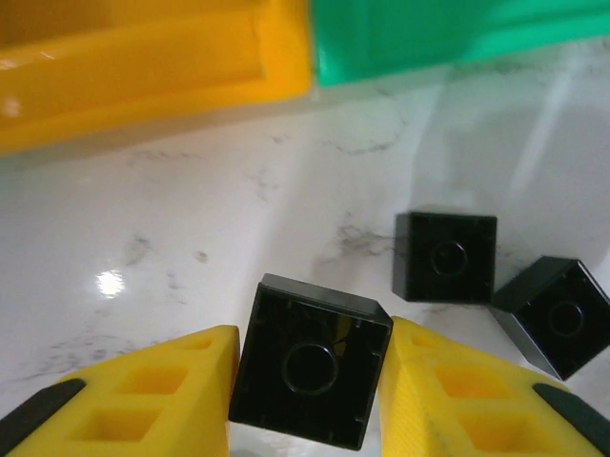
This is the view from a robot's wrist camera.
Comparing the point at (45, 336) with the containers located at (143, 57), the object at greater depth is the point at (45, 336).
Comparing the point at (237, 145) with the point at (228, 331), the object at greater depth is the point at (237, 145).
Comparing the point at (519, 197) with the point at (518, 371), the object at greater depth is the point at (519, 197).
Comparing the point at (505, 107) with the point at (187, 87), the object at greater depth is the point at (505, 107).
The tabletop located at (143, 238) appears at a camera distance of 15 cm.
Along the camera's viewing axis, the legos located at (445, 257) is 13 cm out.
